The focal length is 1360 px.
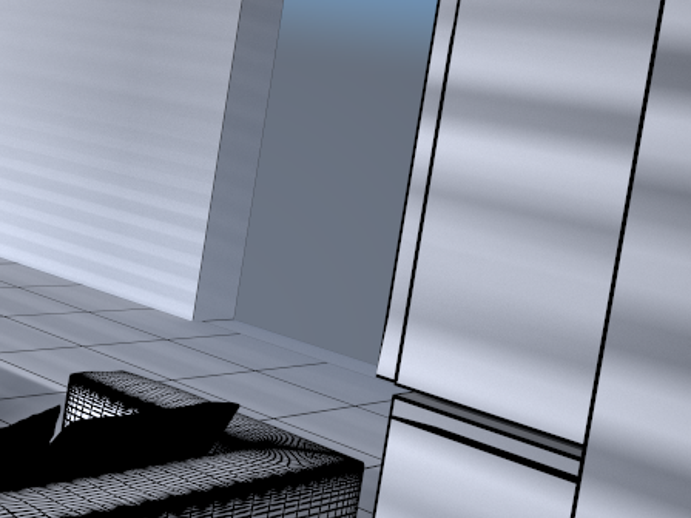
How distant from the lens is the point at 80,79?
8.18m

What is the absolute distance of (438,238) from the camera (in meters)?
1.33

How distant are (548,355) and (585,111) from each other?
22 centimetres

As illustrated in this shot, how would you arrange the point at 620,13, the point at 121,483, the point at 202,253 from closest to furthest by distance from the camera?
the point at 620,13 → the point at 121,483 → the point at 202,253

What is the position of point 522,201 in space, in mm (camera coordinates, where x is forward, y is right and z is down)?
(1278, 160, -54)

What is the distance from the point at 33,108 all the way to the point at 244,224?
168cm

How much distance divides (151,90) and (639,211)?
7.01 meters

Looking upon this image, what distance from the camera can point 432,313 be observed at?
52.5 inches

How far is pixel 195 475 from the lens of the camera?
10.2 feet

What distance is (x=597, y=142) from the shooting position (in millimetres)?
1234

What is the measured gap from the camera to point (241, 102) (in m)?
7.61

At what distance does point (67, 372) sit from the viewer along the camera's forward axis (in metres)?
6.03

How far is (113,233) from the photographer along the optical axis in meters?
8.03

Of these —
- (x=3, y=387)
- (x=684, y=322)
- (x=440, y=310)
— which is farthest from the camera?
(x=3, y=387)

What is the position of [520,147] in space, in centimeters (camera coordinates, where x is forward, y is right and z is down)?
(128, 16, -10)

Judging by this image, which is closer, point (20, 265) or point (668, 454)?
point (668, 454)

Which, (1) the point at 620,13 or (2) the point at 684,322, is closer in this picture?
(2) the point at 684,322

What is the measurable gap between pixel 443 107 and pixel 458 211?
102 mm

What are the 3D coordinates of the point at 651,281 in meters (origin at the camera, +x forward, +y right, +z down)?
(1.01, 0.22, 0.01)

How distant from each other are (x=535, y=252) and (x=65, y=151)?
7.28 metres

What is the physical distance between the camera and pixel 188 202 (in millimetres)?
7673

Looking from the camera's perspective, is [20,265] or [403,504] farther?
[20,265]

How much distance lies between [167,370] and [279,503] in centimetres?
326
